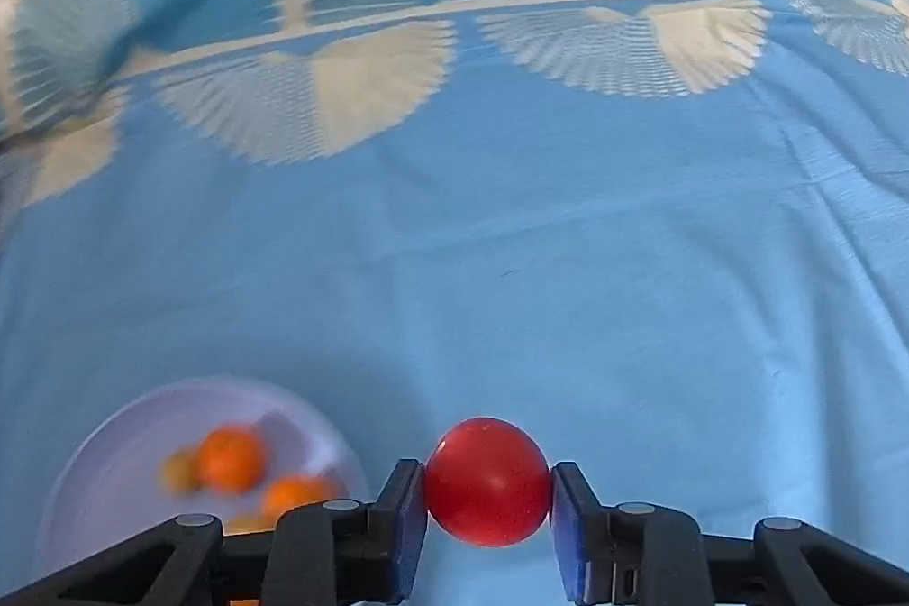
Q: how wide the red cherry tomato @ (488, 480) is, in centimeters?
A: The real width of the red cherry tomato @ (488, 480) is roughly 2.8 centimeters.
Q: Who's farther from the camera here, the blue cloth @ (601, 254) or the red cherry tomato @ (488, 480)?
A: Of the blue cloth @ (601, 254) and the red cherry tomato @ (488, 480), the more remote from the camera is the blue cloth.
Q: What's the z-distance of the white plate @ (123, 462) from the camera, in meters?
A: The white plate @ (123, 462) lies at roughly 0.337 meters from the camera.
